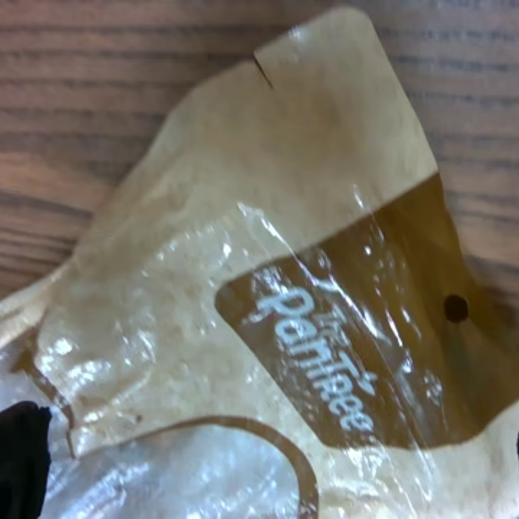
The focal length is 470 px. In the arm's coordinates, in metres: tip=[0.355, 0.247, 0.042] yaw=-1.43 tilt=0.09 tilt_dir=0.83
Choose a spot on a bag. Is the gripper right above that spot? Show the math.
Bag: at (315, 332)
Where the gripper would land: (302, 349)
Offset right in the image ≈ 0.004 m
Offset up in the image ≈ 0.006 m
Image right, in the arm's axes = (cos(yaw), sin(yaw)) = (cos(-1.43), sin(-1.43)) = (0.140, -0.990)
Image up, in the arm's axes = (-sin(yaw), cos(yaw)) = (0.990, 0.140)
Move = offset right × image right + offset up × image up = 0.004 × (0.140, -0.990) + 0.006 × (0.990, 0.140) = (0.006, -0.003) m
Goal = tip + move = (0.355, 0.247) + (0.006, -0.003) = (0.361, 0.244) m
Length of the move = √(0.006² + (-0.003)²) = 0.007 m
Lined up (within 0.02 m)? 0.007 < 0.02, so yes
